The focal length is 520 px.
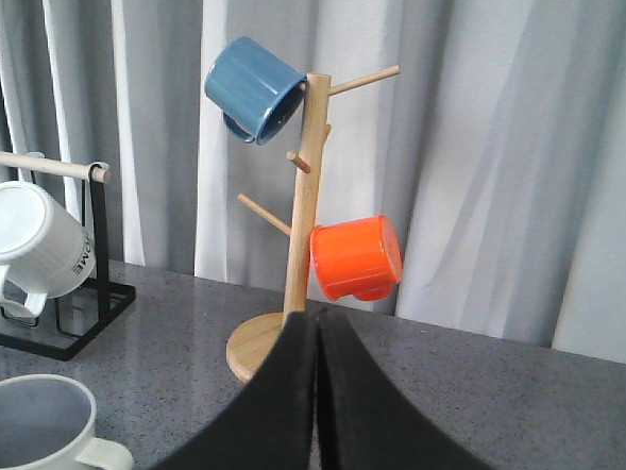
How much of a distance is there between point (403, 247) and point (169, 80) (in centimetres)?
35.2

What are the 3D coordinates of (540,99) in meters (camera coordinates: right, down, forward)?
(0.227, -0.135, 0.522)

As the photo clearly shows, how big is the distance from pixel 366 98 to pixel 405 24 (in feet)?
0.28

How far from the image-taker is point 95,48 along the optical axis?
2.087ft

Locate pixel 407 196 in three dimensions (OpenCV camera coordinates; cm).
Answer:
(11.2, -4.6, 61.9)

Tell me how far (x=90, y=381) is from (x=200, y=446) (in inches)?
19.02

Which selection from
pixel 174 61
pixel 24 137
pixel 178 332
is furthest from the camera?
pixel 24 137

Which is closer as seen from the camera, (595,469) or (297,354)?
(297,354)

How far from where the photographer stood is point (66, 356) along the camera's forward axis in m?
0.52

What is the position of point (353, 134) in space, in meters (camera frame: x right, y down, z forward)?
(0.044, -0.110, 0.569)

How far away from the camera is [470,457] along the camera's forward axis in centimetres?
6.3

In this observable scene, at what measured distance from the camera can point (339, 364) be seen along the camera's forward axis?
0.09 m

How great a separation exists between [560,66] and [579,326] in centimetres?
29.2

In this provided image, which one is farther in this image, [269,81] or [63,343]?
[63,343]

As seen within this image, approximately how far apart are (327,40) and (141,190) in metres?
0.30

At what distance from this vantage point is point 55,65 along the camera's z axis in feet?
2.04

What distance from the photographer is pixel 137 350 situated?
0.54 meters

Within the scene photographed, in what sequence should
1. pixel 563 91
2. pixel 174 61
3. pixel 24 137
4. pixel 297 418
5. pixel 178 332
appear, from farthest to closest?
1. pixel 24 137
2. pixel 174 61
3. pixel 178 332
4. pixel 563 91
5. pixel 297 418

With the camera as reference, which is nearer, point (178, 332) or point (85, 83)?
point (178, 332)

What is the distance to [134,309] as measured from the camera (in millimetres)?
610

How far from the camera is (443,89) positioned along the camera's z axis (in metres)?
0.55

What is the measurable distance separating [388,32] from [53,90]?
0.42 meters

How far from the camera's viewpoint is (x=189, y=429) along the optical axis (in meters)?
0.45
